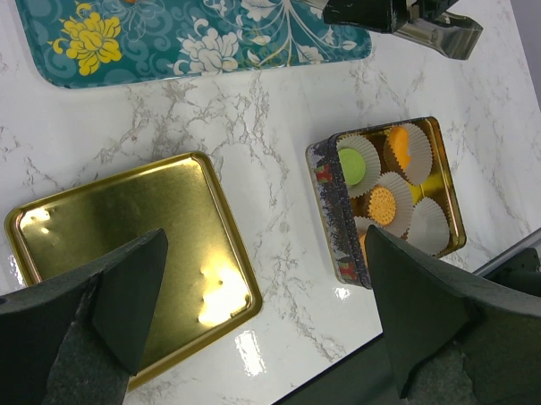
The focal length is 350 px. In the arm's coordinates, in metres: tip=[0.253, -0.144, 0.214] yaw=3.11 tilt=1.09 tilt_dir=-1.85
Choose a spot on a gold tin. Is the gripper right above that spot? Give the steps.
Gold tin: pixel (63, 231)
Where the gripper would land: (175, 243)
Offset right in the picture ≈ -0.094 m
Offset up in the picture ≈ 0.010 m
Picture right, in the arm's axes = (cos(yaw), sin(yaw)) = (cos(3.11), sin(3.11)) = (-1.000, 0.032)
Picture up, in the arm's axes = (-sin(yaw), cos(yaw)) = (-0.032, -1.000)
Move = offset right * picture right + offset up * picture up = -0.094 * (-1.000, 0.032) + 0.010 * (-0.032, -1.000) = (0.094, -0.013) m
Target = tip + move = (0.253, -0.144) + (0.094, -0.013) = (0.347, -0.157) m
Length of the move = sqrt(0.094^2 + (-0.013)^2) = 0.095 m
Lined up (within 0.02 m)? 0.095 >= 0.02, so no
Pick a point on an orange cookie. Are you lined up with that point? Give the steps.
Orange cookie: pixel (381, 202)
Where the gripper would land: (175, 243)
Offset right in the picture ≈ 0.243 m
Offset up in the picture ≈ 0.052 m
Picture right, in the arm's axes = (cos(yaw), sin(yaw)) = (cos(3.11), sin(3.11)) = (-1.000, 0.032)
Picture up, in the arm's axes = (-sin(yaw), cos(yaw)) = (-0.032, -1.000)
Move = offset right * picture right + offset up * picture up = 0.243 * (-1.000, 0.032) + 0.052 * (-0.032, -1.000) = (-0.245, -0.044) m
Target = tip + move = (0.253, -0.144) + (-0.245, -0.044) = (0.008, -0.188) m
Length of the move = sqrt((-0.245)^2 + (-0.044)^2) = 0.249 m
Lined up (within 0.02 m)? 0.249 >= 0.02, so no
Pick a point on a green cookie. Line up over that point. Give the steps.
Green cookie: pixel (353, 164)
Where the gripper would land: (175, 243)
Offset right in the picture ≈ 0.201 m
Offset up in the picture ≈ 0.094 m
Picture right, in the arm's axes = (cos(yaw), sin(yaw)) = (cos(3.11), sin(3.11)) = (-1.000, 0.032)
Picture up, in the arm's axes = (-sin(yaw), cos(yaw)) = (-0.032, -1.000)
Move = offset right * picture right + offset up * picture up = 0.201 * (-1.000, 0.032) + 0.094 * (-0.032, -1.000) = (-0.204, -0.088) m
Target = tip + move = (0.253, -0.144) + (-0.204, -0.088) = (0.049, -0.232) m
Length of the move = sqrt((-0.204)^2 + (-0.088)^2) = 0.222 m
Lined up to begin with (within 0.02 m)? 0.222 >= 0.02, so no
